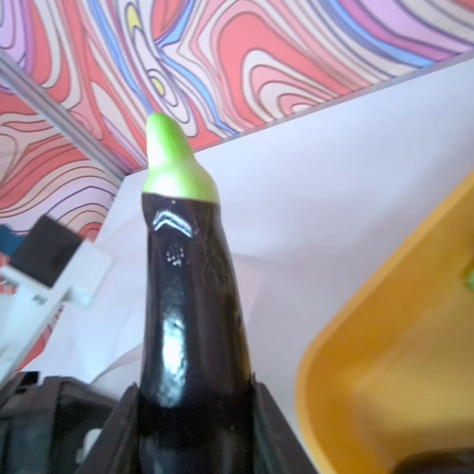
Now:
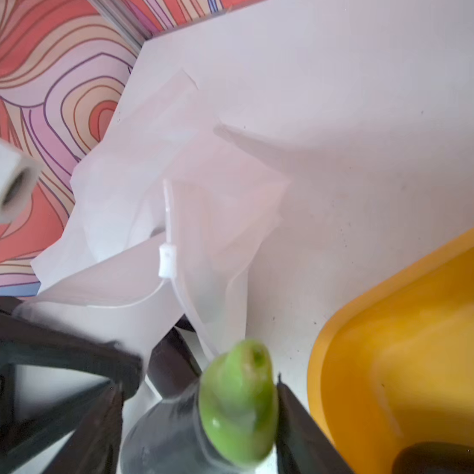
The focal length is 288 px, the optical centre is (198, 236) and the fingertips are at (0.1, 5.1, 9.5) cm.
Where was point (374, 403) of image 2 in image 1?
[356, 429]
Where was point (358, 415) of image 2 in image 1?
[346, 442]
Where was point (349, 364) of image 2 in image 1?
[329, 394]
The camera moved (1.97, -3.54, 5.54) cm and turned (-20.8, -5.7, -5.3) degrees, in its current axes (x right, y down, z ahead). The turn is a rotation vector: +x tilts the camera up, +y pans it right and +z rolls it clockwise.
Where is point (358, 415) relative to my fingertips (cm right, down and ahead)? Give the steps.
Same point in image 1: (346, 442)
Lens distortion: small
With the camera's turn undone = (346, 442) rotated by (20.8, 5.7, 5.3) degrees = (342, 329)
Disparity in y = 329 − 415 = -86 px
Pixels from centre = 329 − 236 = 93 px
Depth = (focal length × move down − pixels from centre × move ahead) ÷ disparity = (288 × (-3.54) − 93 × 5.54) ÷ (-86) = (-1019.52 − 515.22) ÷ (-86) = -1534.74 ÷ (-86) = 17.8 cm
Right of the camera ≈ 9.9 cm
Down from the camera ≈ 10.3 cm
From the fingertips = (right, down, depth) − fingertips = (9.9, 10.3, 17.8) − (0.1, 5.1, 9.5) = (9.8, 5.2, 8.3) cm
Would closing now pinch that exact spot? no
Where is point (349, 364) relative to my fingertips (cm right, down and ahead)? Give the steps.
Same point in image 1: (329, 394)
Lens distortion: small
With the camera's turn undone = (329, 394) rotated by (20.8, 5.7, 5.3) degrees = (337, 292)
Disparity in y = 292 − 364 = -72 px
Pixels from centre = 292 − 236 = 56 px
Depth = (focal length × move down − pixels from centre × move ahead) ÷ disparity = (288 × (-3.54) − 56 × 5.54) ÷ (-72) = (-1019.52 − 310.24) ÷ (-72) = -1329.76 ÷ (-72) = 18.5 cm
Right of the camera ≈ 9.7 cm
Down from the camera ≈ 7.7 cm
From the fingertips = (right, down, depth) − fingertips = (9.7, 7.7, 18.5) − (0.1, 5.1, 9.5) = (9.6, 2.6, 9.0) cm
Would closing now pinch that exact spot? no
